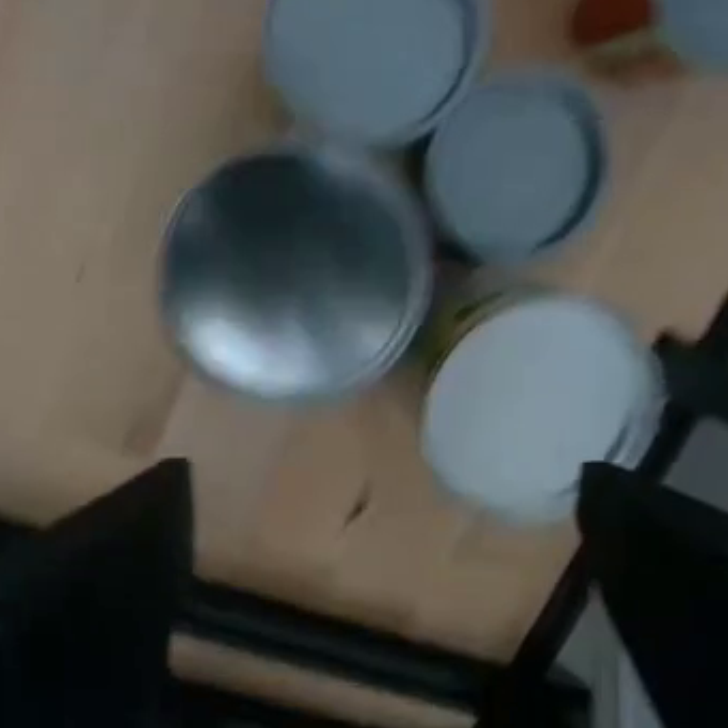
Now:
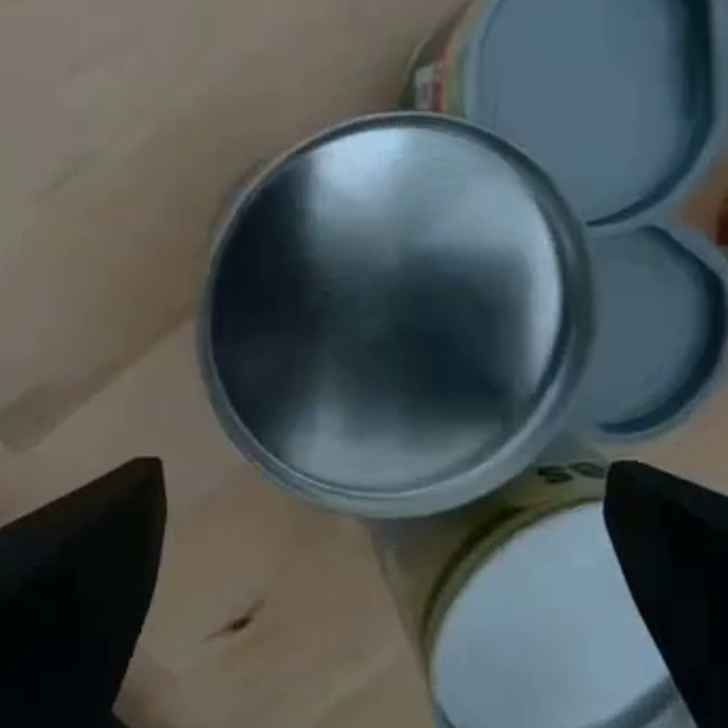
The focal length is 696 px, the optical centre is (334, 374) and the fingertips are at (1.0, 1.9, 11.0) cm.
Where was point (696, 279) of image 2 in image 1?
[556, 98]
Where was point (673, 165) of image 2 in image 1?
[463, 43]
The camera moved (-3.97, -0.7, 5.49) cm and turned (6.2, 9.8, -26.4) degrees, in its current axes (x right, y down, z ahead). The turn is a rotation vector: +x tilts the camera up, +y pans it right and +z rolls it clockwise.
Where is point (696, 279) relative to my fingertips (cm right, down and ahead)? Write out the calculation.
In image 1: (556, 98)
Lens distortion: small
Without the rotation = (556, 98) rotated by (-6.2, -9.8, 26.4) degrees = (504, 281)
Disparity in x = 504 - 696 = -192 px
Pixels from centre = 504 - 334 = 170 px
Depth = (focal length * move right - pixels from centre * move ahead) / disparity = (696 * (-3.97) - 170 * 5.49) / (-192) = (-2763.12 - 933.3) / (-192) = -3696.42 / (-192) = 19.3 cm
Right of the camera = (x - centre x) * depth / focal length = (696 - 334) * 19.3 / 696 = 10.0 cm
Down from the camera = (y - centre y) * depth / focal length = (279 - 374) * 19.3 / 696 = -2.6 cm
From the fingertips = (right, down, depth) - fingertips = (10.0, -2.6, 19.3) - (1.0, 1.9, 11.0) = (9.0, -4.5, 8.3) cm
Would the fingertips close on that exact spot? no
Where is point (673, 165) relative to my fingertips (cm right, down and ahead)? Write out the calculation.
In image 1: (463, 43)
Lens distortion: small
Without the rotation = (463, 43) rotated by (-6.2, -9.8, 26.4) degrees = (451, 196)
Disparity in x = 451 - 673 = -222 px
Pixels from centre = 451 - 334 = 117 px
Depth = (focal length * move right - pixels from centre * move ahead) / disparity = (696 * (-3.97) - 117 * 5.49) / (-222) = (-2763.12 - 642.33) / (-222) = -3405.45 / (-222) = 15.3 cm
Right of the camera = (x - centre x) * depth / focal length = (673 - 334) * 15.3 / 696 = 7.5 cm
Down from the camera = (y - centre y) * depth / focal length = (165 - 374) * 15.3 / 696 = -4.6 cm
From the fingertips = (right, down, depth) - fingertips = (7.5, -4.6, 15.3) - (1.0, 1.9, 11.0) = (6.5, -6.5, 4.3) cm
Would the fingertips close on that exact spot? no
